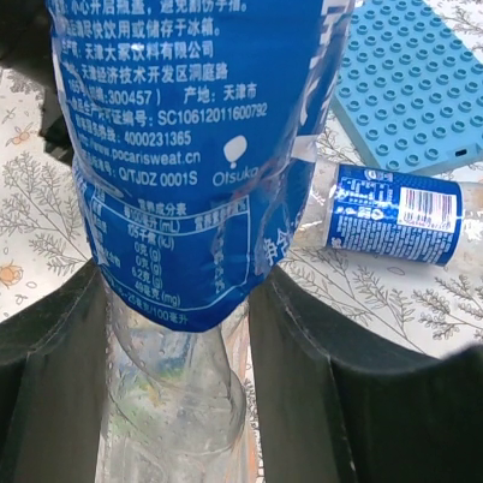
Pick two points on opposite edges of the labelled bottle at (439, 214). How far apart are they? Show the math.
Actual size ~ 5.3 cm
Edge pixels: (431, 262), (445, 180)
Size in pixels = sqrt((445 - 431)**2 + (262 - 180)**2) = 83 px
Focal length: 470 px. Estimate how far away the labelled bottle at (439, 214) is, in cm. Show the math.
Depth = focal length * actual size / size in pixels = 470 * 5.3 / 83 = 30.0 cm
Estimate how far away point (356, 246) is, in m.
0.309
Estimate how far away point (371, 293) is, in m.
0.325
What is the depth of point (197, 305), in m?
0.079
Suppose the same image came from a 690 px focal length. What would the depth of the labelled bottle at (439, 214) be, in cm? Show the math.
Depth = focal length * actual size / size in pixels = 690 * 5.3 / 83 = 44.1 cm
